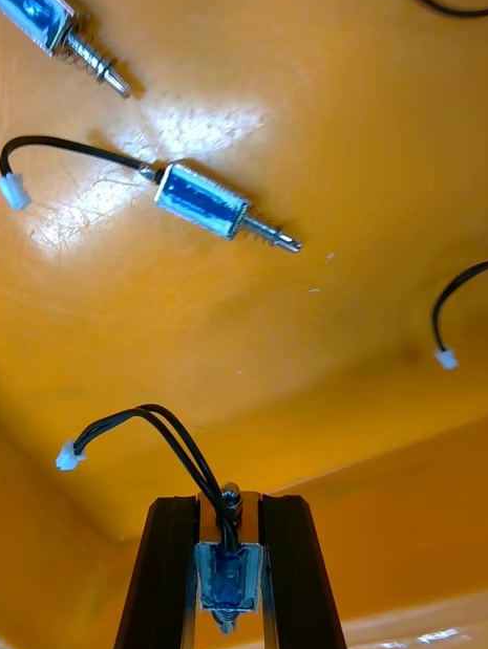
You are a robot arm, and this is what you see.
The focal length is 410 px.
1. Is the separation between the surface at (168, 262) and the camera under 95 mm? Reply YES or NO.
NO.
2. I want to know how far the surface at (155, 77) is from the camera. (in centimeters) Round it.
13 cm.
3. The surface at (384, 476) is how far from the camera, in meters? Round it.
0.19 m.
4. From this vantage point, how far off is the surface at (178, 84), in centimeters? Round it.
13 cm.
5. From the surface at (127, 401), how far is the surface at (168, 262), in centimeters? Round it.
7 cm.
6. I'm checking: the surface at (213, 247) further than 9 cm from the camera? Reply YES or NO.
YES.
